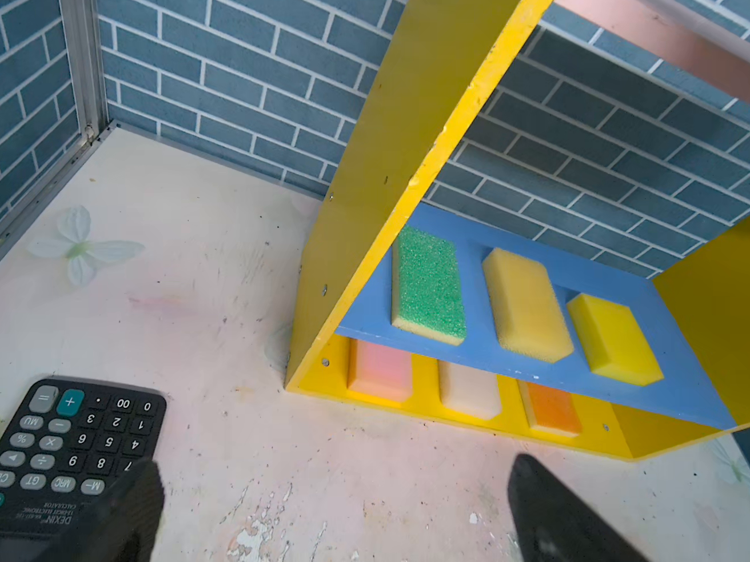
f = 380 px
**How far ahead of the fingertips is the bright yellow sponge at 610,334, measured along the gripper's pointing direction? Tell me briefly.**
Approx. 0.271 meters.

**Along the direction of approach, how far does the calculator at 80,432 lie ahead of the tips? Tell me briefly.**
Roughly 0.179 meters ahead of the tips.

**Looking at the image, how far left or right of the fingertips is the calculator? Tell me briefly.**
0.217 meters to the left or so.

**What distance is the pink sponge at 378,377 from the robot's fingertips? Tell me briefly.**
Approximately 0.362 meters.

**lateral delta fingertips to the bright yellow sponge at 610,334
Tell me briefly.**
Roughly 0.309 meters to the right.

